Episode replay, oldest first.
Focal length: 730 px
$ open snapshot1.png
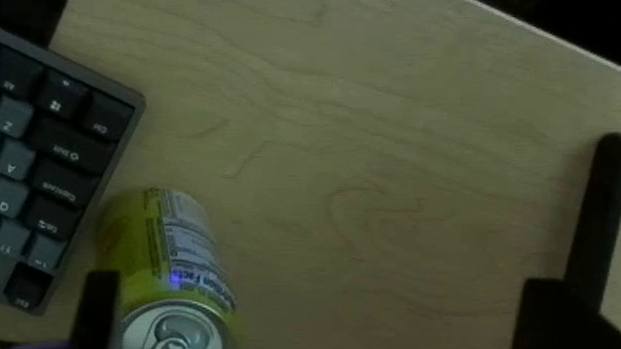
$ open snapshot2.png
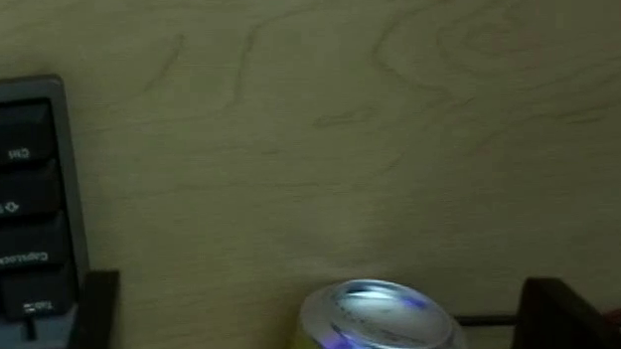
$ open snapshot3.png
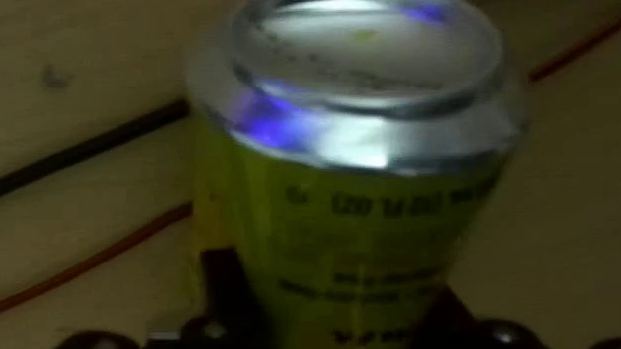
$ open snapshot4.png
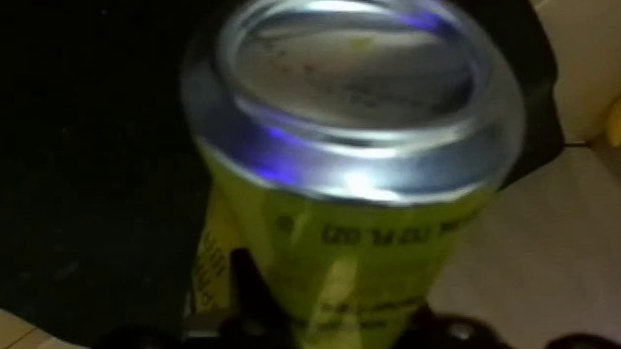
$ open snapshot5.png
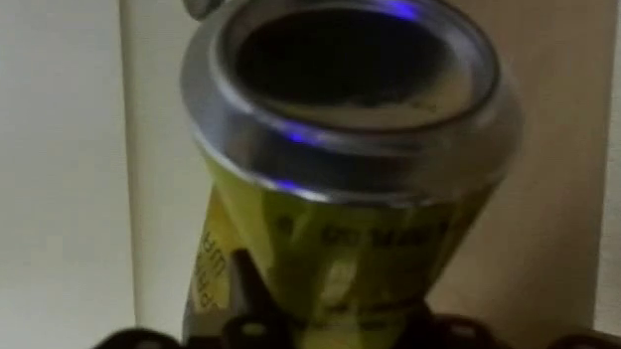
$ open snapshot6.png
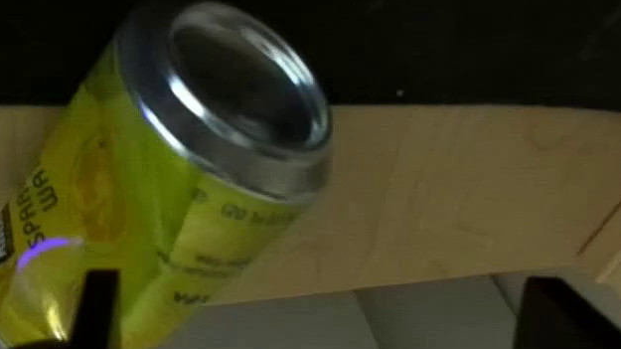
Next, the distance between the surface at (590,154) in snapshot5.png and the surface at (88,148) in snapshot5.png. roughly 424 millimeters
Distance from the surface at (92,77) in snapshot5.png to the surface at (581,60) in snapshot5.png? I get 410 millimeters.
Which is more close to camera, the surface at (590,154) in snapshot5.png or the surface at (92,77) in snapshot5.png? The surface at (590,154) in snapshot5.png.
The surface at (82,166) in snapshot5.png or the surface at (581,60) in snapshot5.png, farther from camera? The surface at (82,166) in snapshot5.png is the more distant one.
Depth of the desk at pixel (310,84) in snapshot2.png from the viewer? Its depth is about 291 millimeters.
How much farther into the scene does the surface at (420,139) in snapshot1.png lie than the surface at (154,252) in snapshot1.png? Looks like 110 millimeters.
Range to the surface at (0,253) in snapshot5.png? Somewhere near 656 millimeters.
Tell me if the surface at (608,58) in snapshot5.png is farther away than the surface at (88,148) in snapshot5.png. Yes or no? No
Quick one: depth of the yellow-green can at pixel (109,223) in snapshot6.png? 186 millimeters from the camera.
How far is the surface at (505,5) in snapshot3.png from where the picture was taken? That's 198 millimeters.
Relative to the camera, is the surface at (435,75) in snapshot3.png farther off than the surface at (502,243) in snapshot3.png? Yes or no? No
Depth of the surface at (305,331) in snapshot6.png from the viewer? 720 millimeters.
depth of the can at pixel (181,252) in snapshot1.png It's 323 millimeters away.
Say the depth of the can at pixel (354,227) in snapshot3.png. Maybe 129 millimeters.
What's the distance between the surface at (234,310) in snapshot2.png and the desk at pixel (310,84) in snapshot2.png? It's about 104 millimeters.
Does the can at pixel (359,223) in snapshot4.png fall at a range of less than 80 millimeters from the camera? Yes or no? No
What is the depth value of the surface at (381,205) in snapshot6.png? I'd estimate 301 millimeters.
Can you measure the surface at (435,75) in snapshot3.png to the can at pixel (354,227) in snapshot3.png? About 30 millimeters, straight-line.
